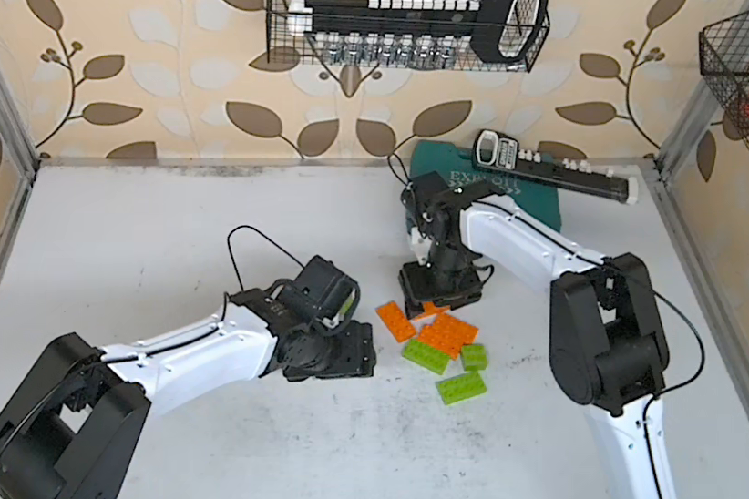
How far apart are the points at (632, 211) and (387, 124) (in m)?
0.435
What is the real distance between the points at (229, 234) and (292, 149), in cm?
47.8
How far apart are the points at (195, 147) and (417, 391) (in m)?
0.602
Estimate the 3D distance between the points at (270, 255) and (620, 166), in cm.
74.2
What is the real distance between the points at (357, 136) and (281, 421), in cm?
54.2
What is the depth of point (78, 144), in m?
1.245
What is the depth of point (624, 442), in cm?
63.1
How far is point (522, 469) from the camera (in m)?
0.889
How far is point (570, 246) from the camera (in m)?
0.671
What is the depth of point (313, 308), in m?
0.710
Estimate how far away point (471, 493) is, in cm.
86.3
